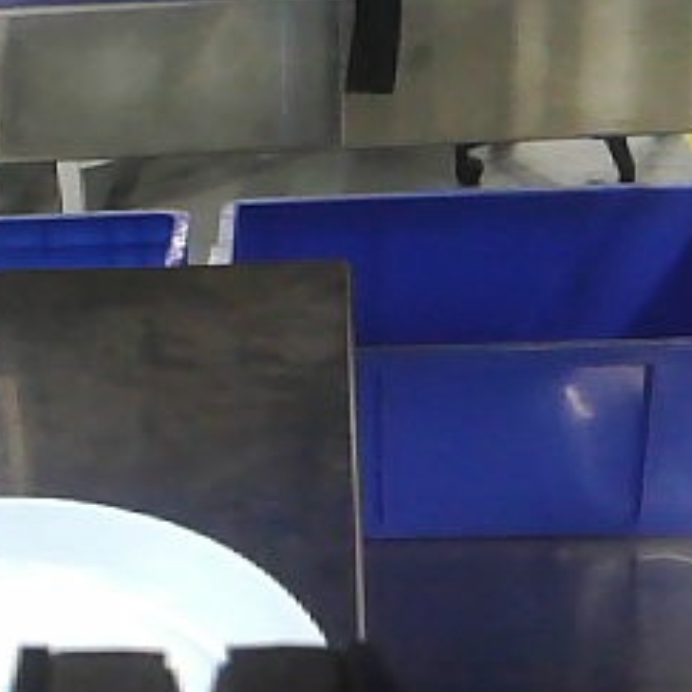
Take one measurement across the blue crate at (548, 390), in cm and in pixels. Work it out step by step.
Physical size ≈ 28.0 cm
Edge pixels: (547, 193), (550, 534)
Apparent size = sqrt((550 - 547)^2 + (534 - 193)^2) = 341 px
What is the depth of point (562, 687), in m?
0.963
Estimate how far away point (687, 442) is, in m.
1.029
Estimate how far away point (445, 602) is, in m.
1.050
